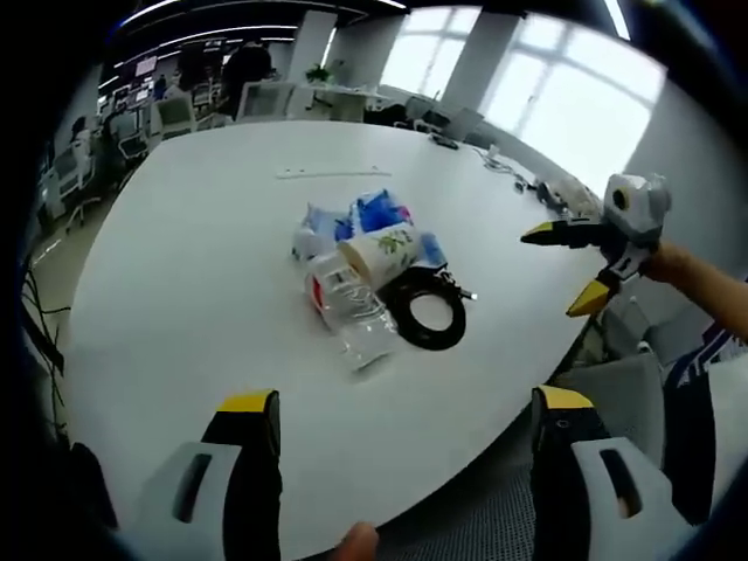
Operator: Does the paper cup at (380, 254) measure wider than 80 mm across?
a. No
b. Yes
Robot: a. No
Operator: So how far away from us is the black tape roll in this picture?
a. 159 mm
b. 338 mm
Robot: b. 338 mm
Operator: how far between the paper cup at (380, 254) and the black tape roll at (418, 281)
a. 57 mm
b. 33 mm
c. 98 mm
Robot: c. 98 mm
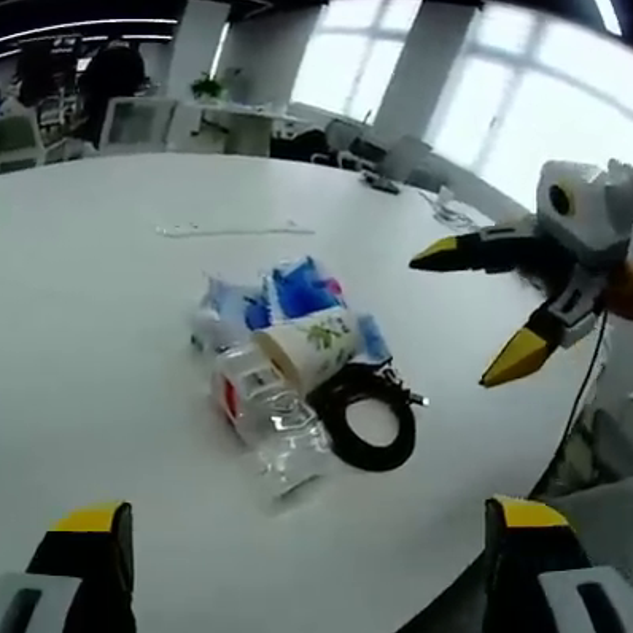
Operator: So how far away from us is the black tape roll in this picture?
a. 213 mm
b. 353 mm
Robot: b. 353 mm
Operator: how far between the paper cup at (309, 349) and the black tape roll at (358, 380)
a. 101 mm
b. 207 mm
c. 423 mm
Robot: a. 101 mm
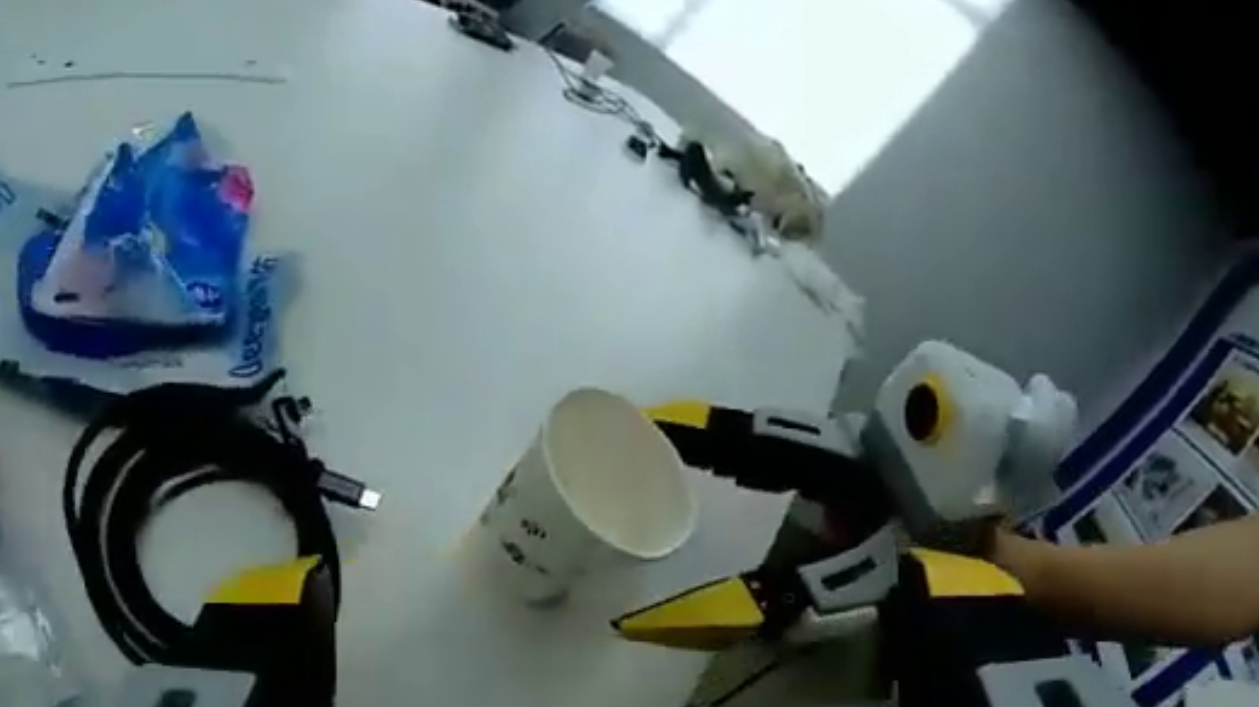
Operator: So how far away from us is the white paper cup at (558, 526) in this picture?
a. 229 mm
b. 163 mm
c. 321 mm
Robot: b. 163 mm
